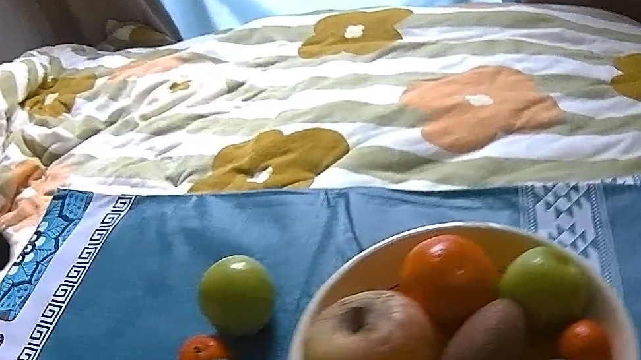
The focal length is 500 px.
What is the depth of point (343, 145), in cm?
83.1
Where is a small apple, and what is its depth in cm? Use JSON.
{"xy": [546, 281], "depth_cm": 27.8}
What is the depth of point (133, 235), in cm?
44.6
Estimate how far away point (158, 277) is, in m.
0.399
